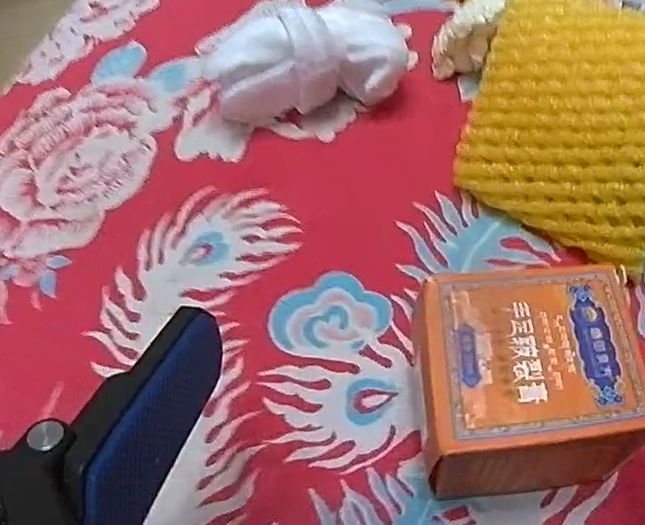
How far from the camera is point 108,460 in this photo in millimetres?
78

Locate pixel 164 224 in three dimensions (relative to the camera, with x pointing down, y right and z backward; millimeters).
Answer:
(-13, -62, -215)

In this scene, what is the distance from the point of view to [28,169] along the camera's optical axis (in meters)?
0.249

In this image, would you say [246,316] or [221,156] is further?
[221,156]

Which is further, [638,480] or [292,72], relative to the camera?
[292,72]

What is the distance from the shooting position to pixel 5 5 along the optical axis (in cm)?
172.9

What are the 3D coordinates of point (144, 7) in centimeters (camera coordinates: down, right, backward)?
(-15.7, -12.4, -33.3)

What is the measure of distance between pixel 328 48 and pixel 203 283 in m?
0.102

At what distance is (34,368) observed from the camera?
7.21 inches

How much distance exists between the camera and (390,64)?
0.701 ft

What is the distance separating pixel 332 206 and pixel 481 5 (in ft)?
0.351

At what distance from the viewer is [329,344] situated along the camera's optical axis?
175 mm

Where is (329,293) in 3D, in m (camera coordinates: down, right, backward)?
(0.010, 0.002, -0.186)

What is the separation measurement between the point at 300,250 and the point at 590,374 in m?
0.113

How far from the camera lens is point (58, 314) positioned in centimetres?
19.6

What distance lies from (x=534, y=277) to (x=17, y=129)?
0.270 m

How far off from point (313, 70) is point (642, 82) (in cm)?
12.6

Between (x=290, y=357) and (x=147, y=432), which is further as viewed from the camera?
(x=290, y=357)

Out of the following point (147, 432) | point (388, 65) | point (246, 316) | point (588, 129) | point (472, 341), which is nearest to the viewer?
point (147, 432)

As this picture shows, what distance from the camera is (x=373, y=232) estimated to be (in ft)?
0.649

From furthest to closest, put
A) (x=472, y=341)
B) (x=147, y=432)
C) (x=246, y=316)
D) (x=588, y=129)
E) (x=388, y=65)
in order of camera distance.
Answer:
(x=388, y=65), (x=246, y=316), (x=588, y=129), (x=472, y=341), (x=147, y=432)

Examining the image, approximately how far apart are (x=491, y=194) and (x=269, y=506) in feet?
0.407

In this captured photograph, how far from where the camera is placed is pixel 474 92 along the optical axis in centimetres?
23.4
